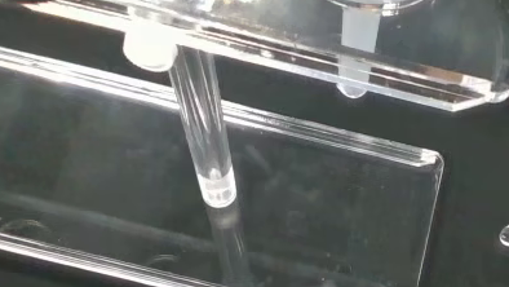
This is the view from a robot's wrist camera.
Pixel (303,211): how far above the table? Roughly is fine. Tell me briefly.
Pixel (303,211) is 0cm above the table.
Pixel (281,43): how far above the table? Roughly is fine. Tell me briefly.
Measured up from the table, pixel (281,43) is at 18cm.
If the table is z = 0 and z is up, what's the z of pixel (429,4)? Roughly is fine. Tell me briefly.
Measured up from the table, pixel (429,4) is at 18cm.
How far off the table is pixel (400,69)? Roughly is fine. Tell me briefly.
Measured up from the table, pixel (400,69) is at 18cm.
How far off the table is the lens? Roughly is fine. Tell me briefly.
The camera is 34cm above the table.
